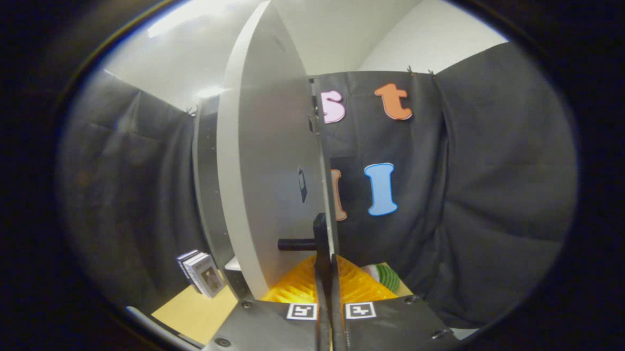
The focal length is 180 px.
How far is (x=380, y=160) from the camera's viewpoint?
0.914 metres

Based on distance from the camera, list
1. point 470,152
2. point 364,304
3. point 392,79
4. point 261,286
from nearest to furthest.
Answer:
point 364,304, point 261,286, point 470,152, point 392,79

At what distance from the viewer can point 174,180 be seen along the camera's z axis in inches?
33.76

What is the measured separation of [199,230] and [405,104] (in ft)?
5.073

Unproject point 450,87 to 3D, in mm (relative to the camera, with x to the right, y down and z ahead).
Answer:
(839, -667, 702)

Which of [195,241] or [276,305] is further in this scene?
[195,241]

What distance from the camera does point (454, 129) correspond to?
0.760m

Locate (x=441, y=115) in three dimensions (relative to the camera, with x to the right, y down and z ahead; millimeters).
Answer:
(772, -441, 804)

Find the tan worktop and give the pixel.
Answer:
(193, 312)

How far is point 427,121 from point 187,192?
1.542m

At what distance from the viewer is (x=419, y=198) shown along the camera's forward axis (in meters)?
0.864

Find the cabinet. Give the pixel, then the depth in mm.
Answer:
(206, 162), 482 mm

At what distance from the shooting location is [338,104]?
0.931 metres

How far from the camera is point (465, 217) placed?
67.7cm

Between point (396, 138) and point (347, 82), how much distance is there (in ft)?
1.627

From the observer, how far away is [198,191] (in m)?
0.434

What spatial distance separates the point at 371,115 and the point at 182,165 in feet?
3.997

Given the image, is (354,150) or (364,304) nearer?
(364,304)

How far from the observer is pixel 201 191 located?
0.444 meters
